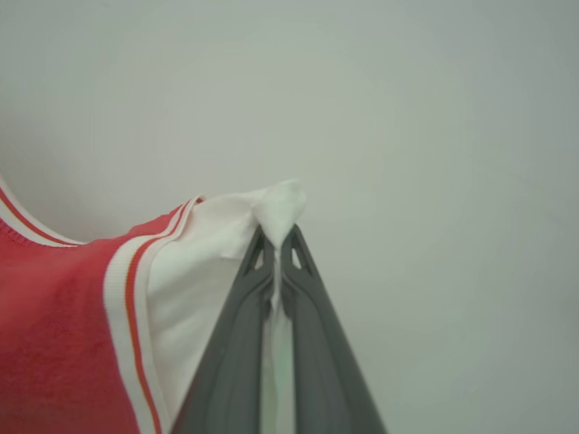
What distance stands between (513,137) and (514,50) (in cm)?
6.5

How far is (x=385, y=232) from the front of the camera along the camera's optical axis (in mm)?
253

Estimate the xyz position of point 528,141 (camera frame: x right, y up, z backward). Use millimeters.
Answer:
(188, 60, -236)

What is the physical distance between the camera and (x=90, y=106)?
250 millimetres

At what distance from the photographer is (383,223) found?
0.25 m

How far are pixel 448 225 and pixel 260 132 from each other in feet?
0.58

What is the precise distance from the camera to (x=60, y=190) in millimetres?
247

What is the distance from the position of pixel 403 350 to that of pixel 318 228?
132mm

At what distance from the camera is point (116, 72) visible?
249 mm

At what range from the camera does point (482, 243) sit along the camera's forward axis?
0.25 m

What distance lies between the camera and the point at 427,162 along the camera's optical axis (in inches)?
9.58

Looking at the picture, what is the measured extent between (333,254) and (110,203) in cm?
19.8

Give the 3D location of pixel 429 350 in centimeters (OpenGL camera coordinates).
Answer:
(12.2, -11.7, -26.3)

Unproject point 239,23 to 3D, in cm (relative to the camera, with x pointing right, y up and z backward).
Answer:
(-4.1, 16.0, -23.7)

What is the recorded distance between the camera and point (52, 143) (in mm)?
248

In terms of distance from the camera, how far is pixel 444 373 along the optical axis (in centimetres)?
26.6

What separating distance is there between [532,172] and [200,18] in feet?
0.98

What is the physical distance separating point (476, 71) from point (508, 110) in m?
0.04
